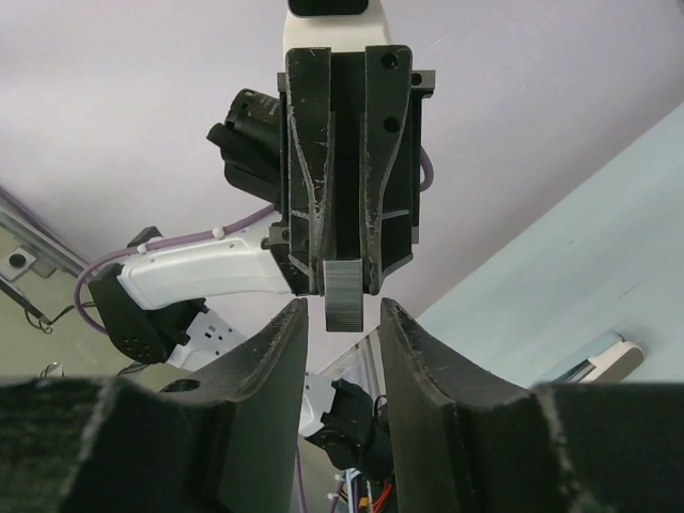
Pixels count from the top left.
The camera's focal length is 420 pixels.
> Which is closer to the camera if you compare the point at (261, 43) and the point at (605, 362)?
In this photo, of the point at (261, 43) and the point at (605, 362), the one closer to the camera is the point at (605, 362).
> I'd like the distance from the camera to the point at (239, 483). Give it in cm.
The depth at the point at (239, 483) is 6.3cm.
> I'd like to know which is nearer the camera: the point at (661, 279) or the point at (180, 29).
Comparing the point at (661, 279) with the point at (180, 29), the nearer to the camera is the point at (661, 279).
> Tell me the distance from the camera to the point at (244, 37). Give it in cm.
The distance between the lens and the point at (244, 37) is 61.3cm.
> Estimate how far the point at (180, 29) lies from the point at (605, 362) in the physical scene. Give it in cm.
The point at (605, 362) and the point at (180, 29) are 69.9cm apart.
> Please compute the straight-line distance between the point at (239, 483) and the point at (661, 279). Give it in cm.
Between the point at (239, 483) and the point at (661, 279), the distance is 56.0cm.
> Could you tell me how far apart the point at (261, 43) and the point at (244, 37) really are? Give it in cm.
The distance from the point at (261, 43) to the point at (244, 37) is 2.6cm.
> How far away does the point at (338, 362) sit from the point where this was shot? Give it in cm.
The camera sees the point at (338, 362) at a depth of 86.9cm.
